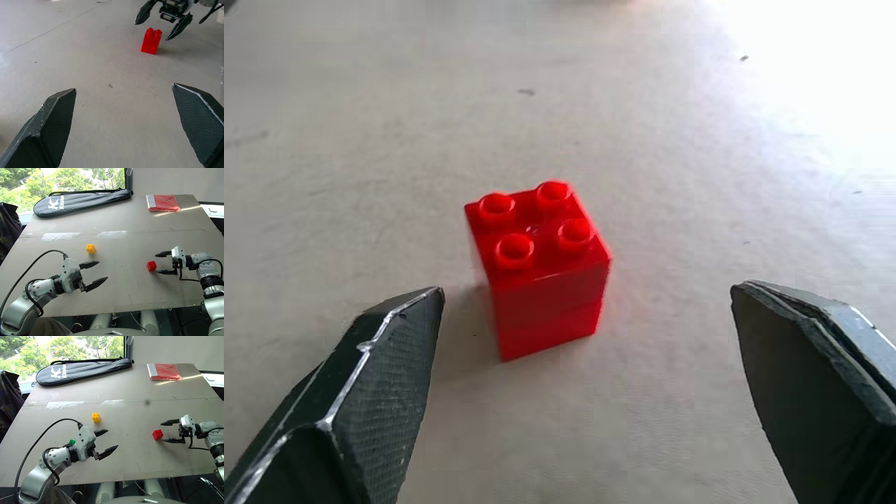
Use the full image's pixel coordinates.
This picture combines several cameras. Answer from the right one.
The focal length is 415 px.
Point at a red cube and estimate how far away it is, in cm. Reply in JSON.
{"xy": [538, 267], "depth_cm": 10.0}
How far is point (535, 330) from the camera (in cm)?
11.4
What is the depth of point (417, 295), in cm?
8.9
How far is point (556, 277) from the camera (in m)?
0.100
